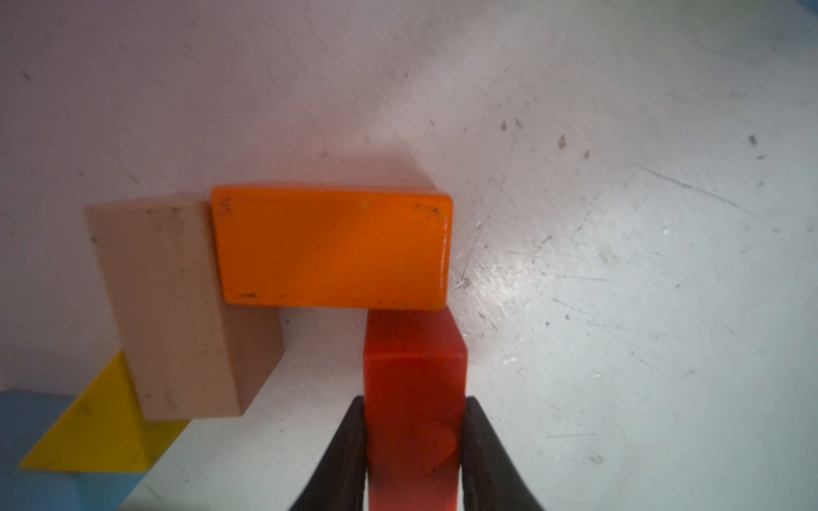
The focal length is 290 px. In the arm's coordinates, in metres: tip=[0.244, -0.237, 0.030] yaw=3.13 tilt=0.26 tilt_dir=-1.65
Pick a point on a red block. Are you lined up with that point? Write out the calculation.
Red block: at (413, 354)
Spot straight below the gripper: (410, 412)
Offset right in the picture ≈ 0.001 m
Offset up in the picture ≈ 0.028 m
Picture right, in the arm's axes = (cos(yaw), sin(yaw)) = (cos(3.13), sin(3.13)) = (-1.000, 0.012)
Picture up, in the arm's axes = (-sin(yaw), cos(yaw)) = (-0.012, -1.000)
Move = offset right * picture right + offset up * picture up = 0.001 * (-1.000, 0.012) + 0.028 * (-0.012, -1.000) = (-0.001, -0.028) m
New position = tip + move = (0.244, -0.237) + (-0.001, -0.028) = (0.243, -0.265) m
Distance to move = sqrt((-0.001)^2 + (-0.028)^2) = 0.028 m
Lined up (within 0.02 m)? 0.028 >= 0.02, so no
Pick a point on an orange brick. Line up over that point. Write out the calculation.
Orange brick: at (332, 248)
Spot straight below the gripper: (410, 412)
Offset right in the picture ≈ -0.020 m
Offset up in the picture ≈ 0.055 m
Picture right, in the arm's axes = (cos(yaw), sin(yaw)) = (cos(3.13), sin(3.13)) = (-1.000, 0.012)
Picture up, in the arm's axes = (-sin(yaw), cos(yaw)) = (-0.012, -1.000)
Move = offset right * picture right + offset up * picture up = -0.020 * (-1.000, 0.012) + 0.055 * (-0.012, -1.000) = (0.019, -0.055) m
New position = tip + move = (0.244, -0.237) + (0.019, -0.055) = (0.263, -0.292) m
Distance to move = sqrt(0.019^2 + (-0.055)^2) = 0.058 m
Lined up before moving (within 0.02 m)? 0.058 >= 0.02, so no
